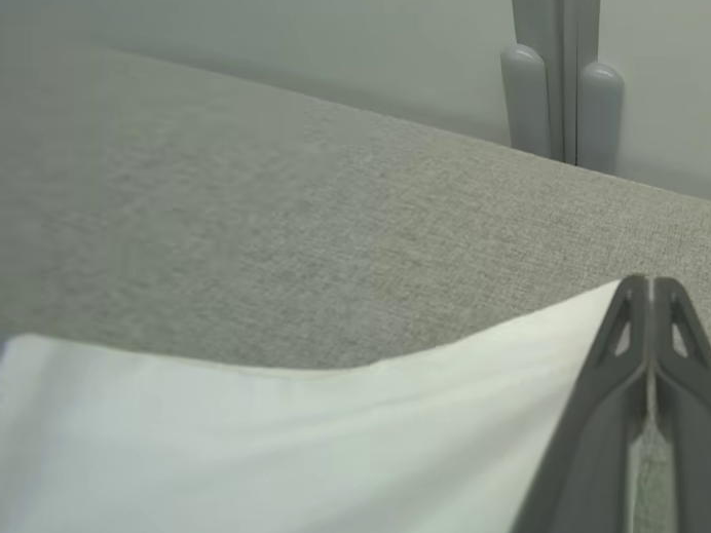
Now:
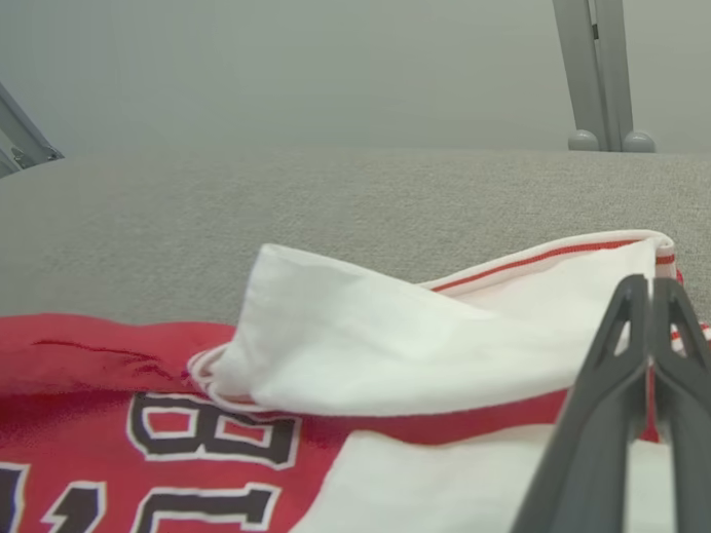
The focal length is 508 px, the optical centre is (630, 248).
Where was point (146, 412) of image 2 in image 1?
out of view
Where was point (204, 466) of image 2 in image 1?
out of view
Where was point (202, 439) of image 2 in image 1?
out of view
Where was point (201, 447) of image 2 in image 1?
out of view
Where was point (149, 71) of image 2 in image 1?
out of view
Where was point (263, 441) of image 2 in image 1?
out of view
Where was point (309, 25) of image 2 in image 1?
out of view
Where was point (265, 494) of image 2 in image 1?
out of view
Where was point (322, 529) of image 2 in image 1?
out of view
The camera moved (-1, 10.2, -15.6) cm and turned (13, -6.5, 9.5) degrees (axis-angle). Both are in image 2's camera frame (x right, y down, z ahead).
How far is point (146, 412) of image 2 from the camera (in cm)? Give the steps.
Match in image 1: out of view, so can't triangulate
Estimated depth: about 16.4 cm
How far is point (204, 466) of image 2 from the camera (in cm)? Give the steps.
Match in image 1: out of view, so can't triangulate
Estimated depth: about 15.5 cm
